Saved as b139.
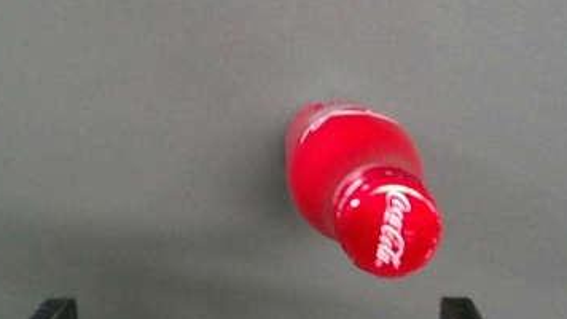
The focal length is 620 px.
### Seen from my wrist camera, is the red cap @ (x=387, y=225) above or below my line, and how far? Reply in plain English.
Just 2.5cm up.

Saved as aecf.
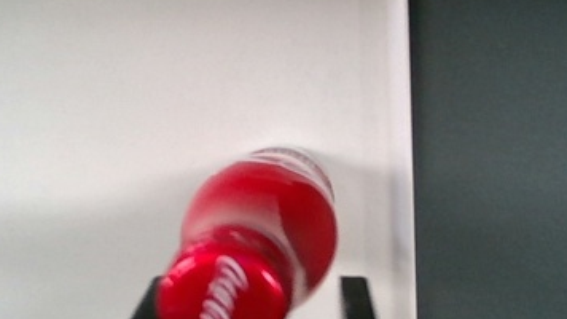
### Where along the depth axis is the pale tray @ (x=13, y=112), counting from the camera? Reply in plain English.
Around 31.8cm.

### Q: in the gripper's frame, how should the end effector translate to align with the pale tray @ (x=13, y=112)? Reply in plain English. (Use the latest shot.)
13.5cm to the left and 2.5cm up, then it's aligned.

